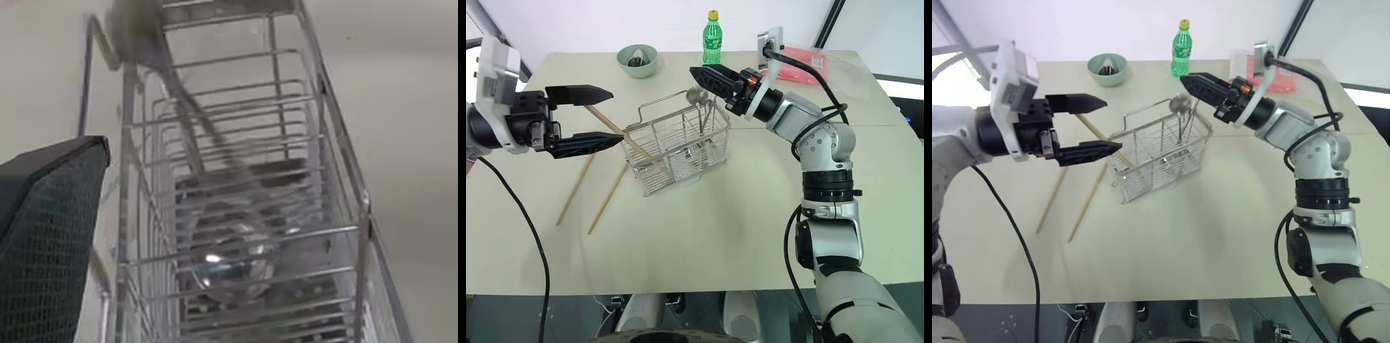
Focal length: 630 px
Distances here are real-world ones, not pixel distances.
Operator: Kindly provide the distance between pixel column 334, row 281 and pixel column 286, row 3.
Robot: ~0.142 m
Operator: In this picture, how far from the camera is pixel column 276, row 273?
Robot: ~0.324 m
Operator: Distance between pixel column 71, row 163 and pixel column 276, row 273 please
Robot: ~0.247 m
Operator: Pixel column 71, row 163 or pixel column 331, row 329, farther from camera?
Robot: pixel column 331, row 329
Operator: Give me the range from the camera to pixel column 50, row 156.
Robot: ~0.085 m
